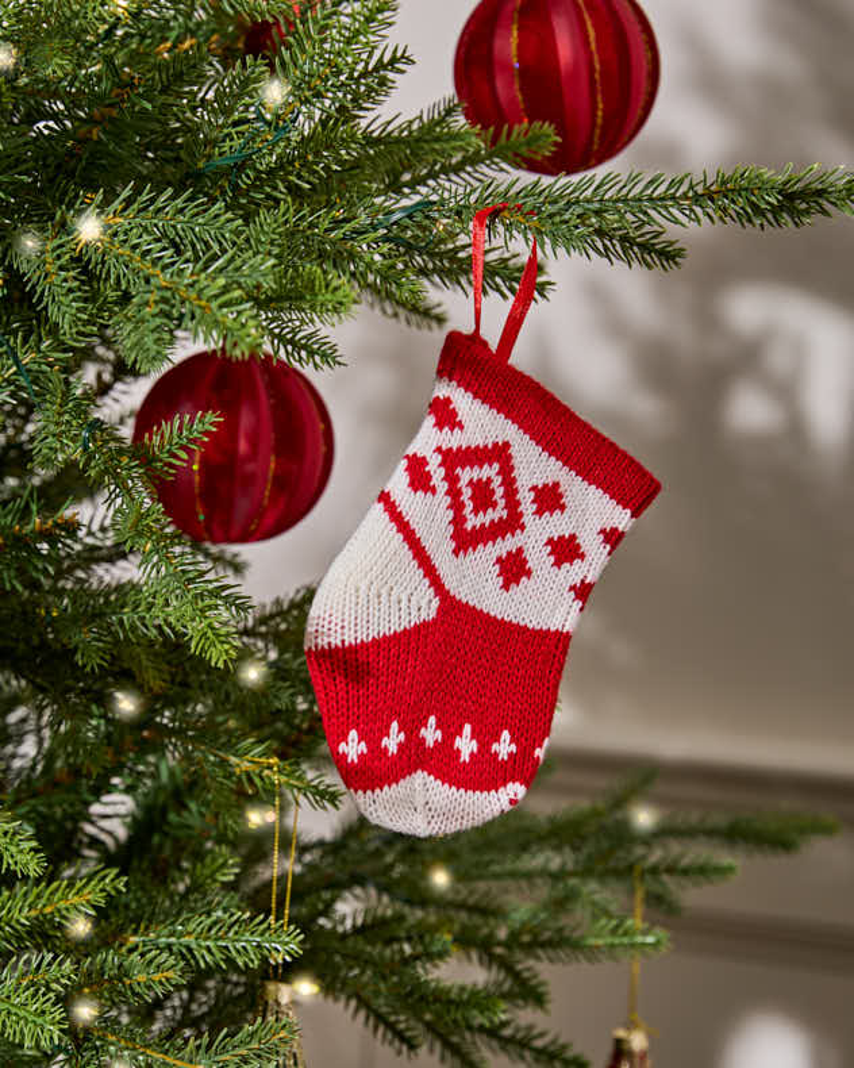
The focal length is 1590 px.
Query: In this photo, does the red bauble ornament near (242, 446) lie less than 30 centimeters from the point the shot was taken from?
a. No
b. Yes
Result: a
